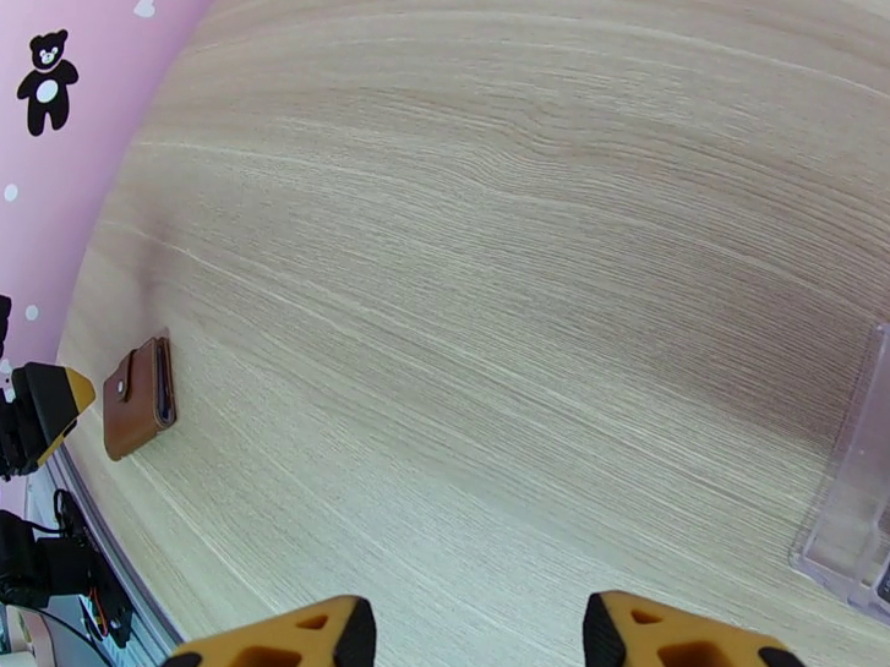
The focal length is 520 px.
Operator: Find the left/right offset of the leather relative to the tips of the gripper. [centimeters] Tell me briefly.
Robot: It's 26.9 cm left.
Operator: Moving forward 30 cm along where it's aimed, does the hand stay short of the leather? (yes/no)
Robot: no
